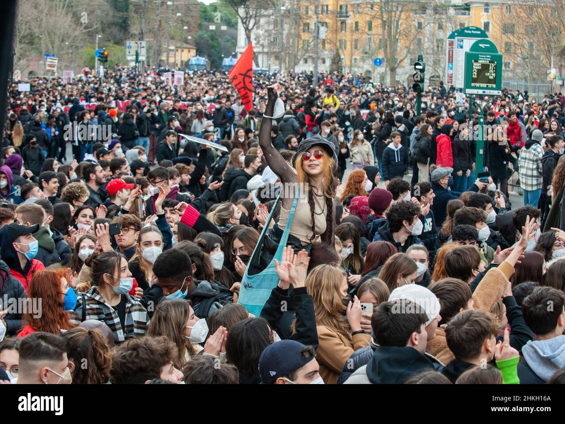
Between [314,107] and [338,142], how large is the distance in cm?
449

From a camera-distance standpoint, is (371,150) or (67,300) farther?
(371,150)

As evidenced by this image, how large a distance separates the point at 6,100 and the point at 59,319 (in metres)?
3.72

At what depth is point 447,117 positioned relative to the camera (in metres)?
19.4

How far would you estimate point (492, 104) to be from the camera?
30.7 metres

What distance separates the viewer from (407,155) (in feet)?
49.8

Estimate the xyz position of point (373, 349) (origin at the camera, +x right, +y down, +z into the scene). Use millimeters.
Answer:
(450, 681, 3565)

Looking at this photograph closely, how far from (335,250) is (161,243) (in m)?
1.51

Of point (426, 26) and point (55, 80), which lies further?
point (426, 26)

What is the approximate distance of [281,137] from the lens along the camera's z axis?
1566cm

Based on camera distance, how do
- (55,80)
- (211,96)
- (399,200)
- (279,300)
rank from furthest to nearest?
(55,80), (211,96), (399,200), (279,300)

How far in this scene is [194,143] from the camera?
13.5 meters

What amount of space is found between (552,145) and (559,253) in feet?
20.3

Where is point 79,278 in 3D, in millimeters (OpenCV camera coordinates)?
(-1580, 514, 5583)

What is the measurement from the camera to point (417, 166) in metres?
14.9

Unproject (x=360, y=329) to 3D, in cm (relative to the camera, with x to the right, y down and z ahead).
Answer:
(44, 66, 403)

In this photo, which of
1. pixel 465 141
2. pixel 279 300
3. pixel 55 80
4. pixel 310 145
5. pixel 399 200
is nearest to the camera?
pixel 279 300

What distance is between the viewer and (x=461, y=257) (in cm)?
502

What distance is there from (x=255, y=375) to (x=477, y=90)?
13.0 m

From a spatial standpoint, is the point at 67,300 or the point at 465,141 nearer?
the point at 67,300

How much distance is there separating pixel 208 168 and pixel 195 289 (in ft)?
27.5

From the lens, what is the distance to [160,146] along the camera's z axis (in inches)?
578

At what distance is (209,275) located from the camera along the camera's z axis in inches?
211
